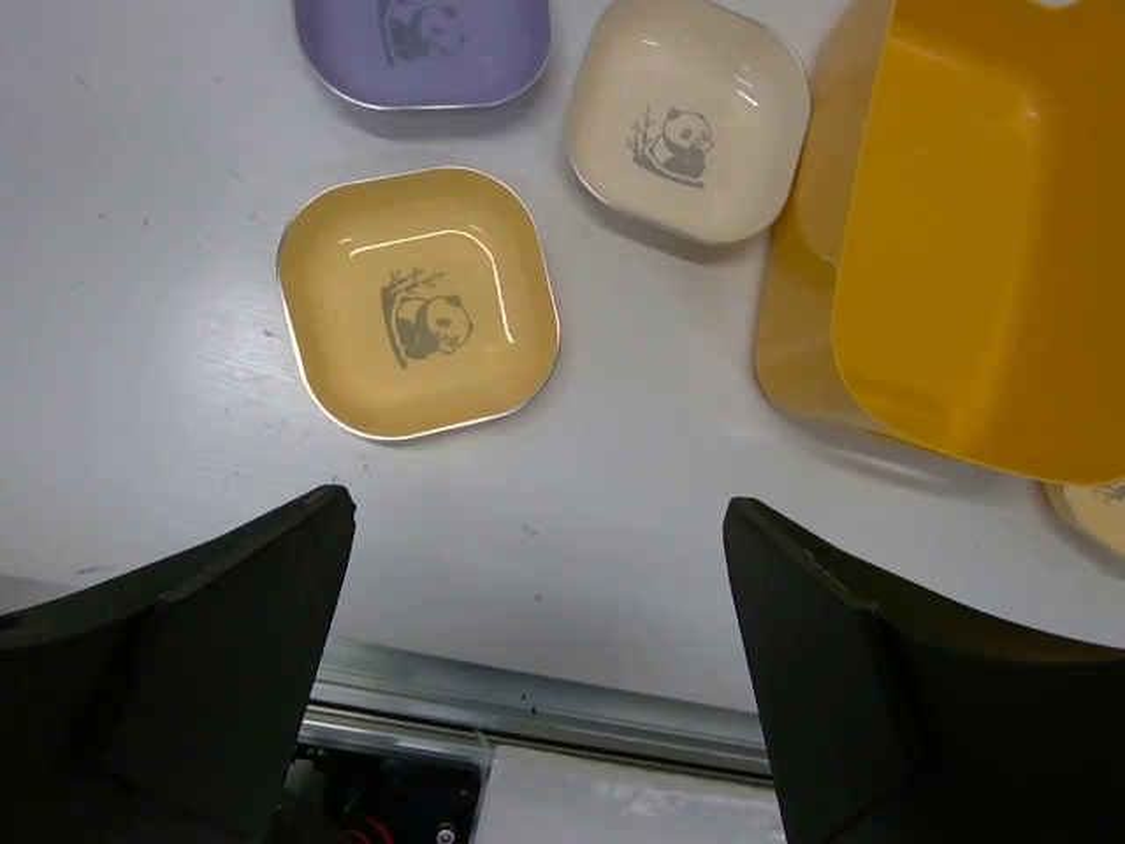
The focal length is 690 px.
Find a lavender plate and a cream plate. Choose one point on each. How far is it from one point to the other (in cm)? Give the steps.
Lavender plate: at (389, 53), depth ~ 41.0 cm
Cream plate: at (693, 104), depth ~ 44.3 cm
Offset in the image plane ~ 18.9 cm
Depth offset = 44.3 - 41.0 = 3.3 cm
Straight-line distance = sqrt(offset in the image plane**2 + depth offset**2) = sqrt(18.9**2 + 3.3**2) = 19.2 cm
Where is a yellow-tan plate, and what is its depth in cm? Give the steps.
Location: (419, 303)
Opposite edges: (293, 332), (546, 271)
Size in the image = sqrt((546 - 293)**2 + (332 - 271)**2) = 260 px
Actual size ~ 14.8 cm
Depth = focal length * actual size / size in the image = 690 * 14.8 / 260 = 39.3 cm
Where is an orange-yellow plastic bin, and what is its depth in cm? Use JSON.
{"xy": [943, 303], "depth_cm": 46.9}
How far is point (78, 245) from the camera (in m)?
0.38
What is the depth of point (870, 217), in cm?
46.0
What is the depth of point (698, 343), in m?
0.44
